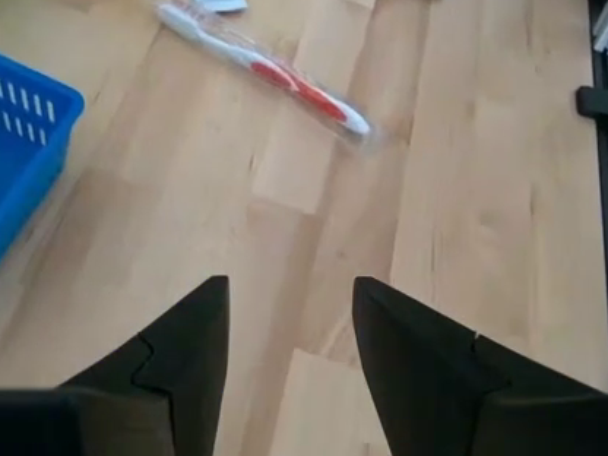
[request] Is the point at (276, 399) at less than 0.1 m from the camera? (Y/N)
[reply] N
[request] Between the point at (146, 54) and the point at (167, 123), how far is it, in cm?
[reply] 5.3 cm
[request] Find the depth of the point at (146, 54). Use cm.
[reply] 29.2 cm
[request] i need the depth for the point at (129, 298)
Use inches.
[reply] 9.2 in
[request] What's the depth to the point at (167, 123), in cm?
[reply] 27.9 cm
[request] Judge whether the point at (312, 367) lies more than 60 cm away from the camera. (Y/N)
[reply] N
